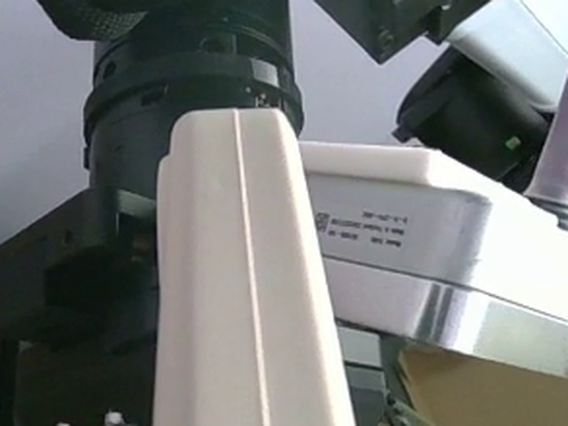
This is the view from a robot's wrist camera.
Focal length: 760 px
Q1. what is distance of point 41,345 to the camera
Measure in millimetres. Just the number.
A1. 173

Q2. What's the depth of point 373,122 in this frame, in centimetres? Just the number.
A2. 77.1

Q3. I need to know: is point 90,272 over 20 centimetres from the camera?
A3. No

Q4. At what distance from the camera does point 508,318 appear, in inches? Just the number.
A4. 4.8

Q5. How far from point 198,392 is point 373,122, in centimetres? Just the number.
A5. 71.2

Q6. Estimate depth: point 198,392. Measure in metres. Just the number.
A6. 0.073

